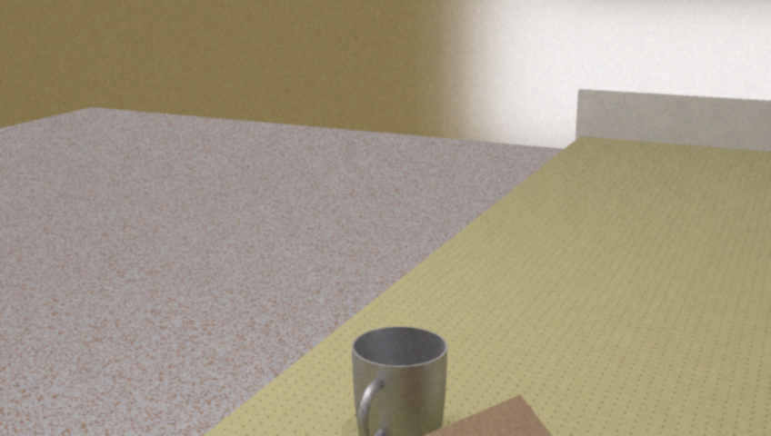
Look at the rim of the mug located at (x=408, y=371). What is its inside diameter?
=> ~3.5 inches
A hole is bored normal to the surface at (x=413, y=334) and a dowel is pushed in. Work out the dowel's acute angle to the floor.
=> ~0 deg
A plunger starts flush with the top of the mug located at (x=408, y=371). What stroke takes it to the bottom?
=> ~3.7 inches
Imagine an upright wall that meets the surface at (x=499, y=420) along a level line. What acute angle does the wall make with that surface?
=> ~58 deg
